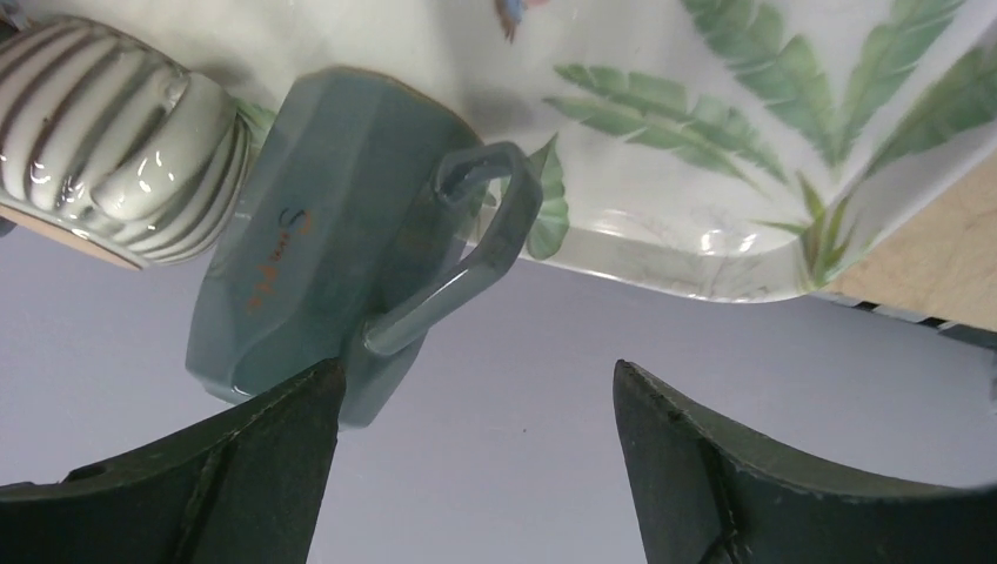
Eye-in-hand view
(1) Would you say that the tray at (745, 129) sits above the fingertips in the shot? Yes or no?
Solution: Yes
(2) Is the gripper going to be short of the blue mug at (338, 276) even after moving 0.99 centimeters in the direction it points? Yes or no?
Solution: Yes
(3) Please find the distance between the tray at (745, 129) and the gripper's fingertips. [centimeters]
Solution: 10.2 centimeters
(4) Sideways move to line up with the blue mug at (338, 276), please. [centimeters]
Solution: 4.3 centimeters to the left
